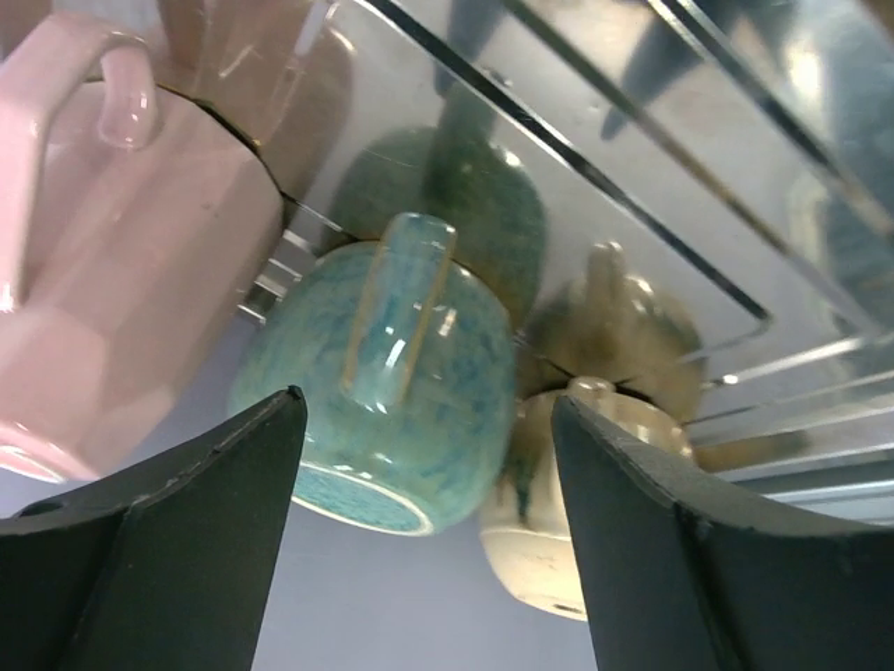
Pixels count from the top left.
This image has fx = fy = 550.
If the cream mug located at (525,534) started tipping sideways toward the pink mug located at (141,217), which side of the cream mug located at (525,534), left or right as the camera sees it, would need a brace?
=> left
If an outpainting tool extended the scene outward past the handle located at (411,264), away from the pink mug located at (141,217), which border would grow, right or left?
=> right
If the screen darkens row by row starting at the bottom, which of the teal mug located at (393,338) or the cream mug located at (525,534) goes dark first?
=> the cream mug
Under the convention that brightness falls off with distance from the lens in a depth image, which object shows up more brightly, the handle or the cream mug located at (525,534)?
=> the handle
